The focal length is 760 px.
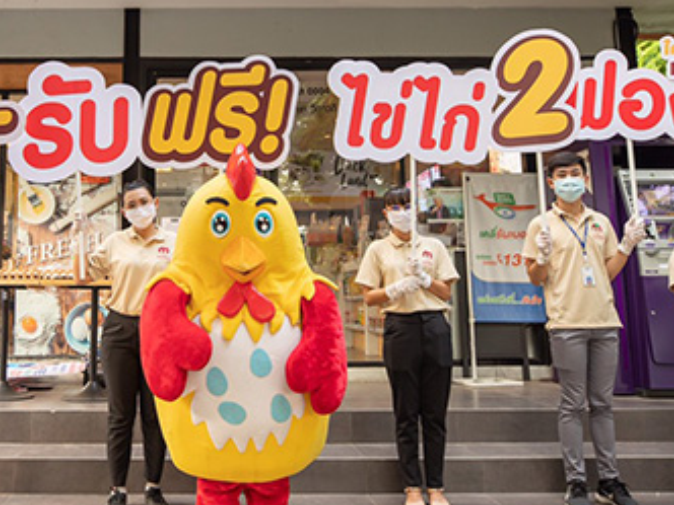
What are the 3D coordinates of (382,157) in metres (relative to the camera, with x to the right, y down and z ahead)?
(0.25, -0.56, 4.56)

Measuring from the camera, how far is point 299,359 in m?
3.50

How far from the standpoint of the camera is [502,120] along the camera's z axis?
4.69 metres

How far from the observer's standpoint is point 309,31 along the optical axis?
7606mm

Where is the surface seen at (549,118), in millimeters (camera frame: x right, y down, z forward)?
(1189, -790, 4697)

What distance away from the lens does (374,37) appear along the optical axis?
773cm

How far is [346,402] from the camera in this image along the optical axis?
6.15 metres

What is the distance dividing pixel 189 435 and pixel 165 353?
0.41m

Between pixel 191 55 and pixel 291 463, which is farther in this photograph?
pixel 191 55

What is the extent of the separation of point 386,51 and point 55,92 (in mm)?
4207

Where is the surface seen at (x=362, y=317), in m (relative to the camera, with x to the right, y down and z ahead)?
(0.20, 0.61, 7.78)

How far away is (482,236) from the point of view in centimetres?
767

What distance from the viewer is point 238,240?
3.50 m

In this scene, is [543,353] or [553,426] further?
[543,353]

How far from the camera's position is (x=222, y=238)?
351 centimetres

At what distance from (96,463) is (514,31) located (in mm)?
5832

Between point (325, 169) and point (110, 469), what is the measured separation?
4376 millimetres

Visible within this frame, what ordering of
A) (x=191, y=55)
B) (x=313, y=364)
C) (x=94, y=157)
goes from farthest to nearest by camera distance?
(x=191, y=55) → (x=94, y=157) → (x=313, y=364)

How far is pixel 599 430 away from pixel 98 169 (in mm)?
3162

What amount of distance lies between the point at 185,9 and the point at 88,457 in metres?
4.55

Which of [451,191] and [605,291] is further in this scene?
[451,191]

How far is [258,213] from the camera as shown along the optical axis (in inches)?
140

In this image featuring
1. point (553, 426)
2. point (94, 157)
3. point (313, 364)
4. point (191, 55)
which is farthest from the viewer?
point (191, 55)
